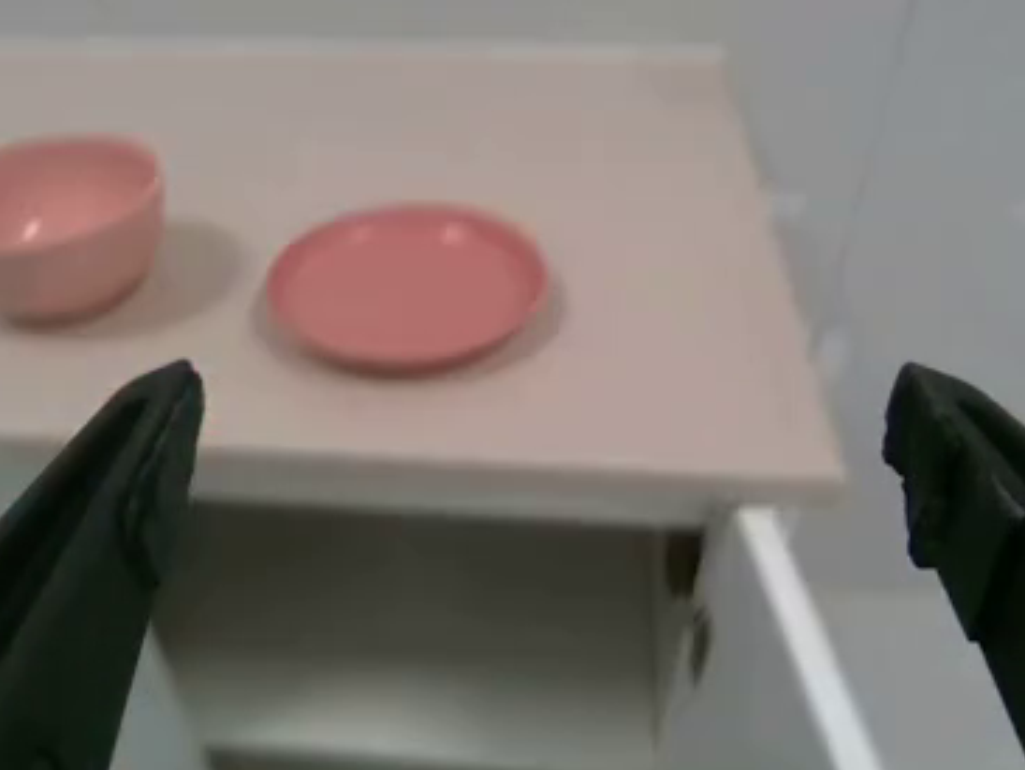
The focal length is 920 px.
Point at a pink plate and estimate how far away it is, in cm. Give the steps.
Pixel: (408, 285)
Opposite edges: (268, 289), (543, 289)
Apparent size = 543 - 268 = 275 px
True size: about 16.6 cm
Depth = focal length * true size / apparent size = 920 * 16.6 / 275 = 55.5 cm
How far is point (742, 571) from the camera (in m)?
0.445
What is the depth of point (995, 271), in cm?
104.1
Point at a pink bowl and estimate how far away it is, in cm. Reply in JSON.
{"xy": [32, 217], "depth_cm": 59.6}
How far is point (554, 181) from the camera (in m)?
0.676
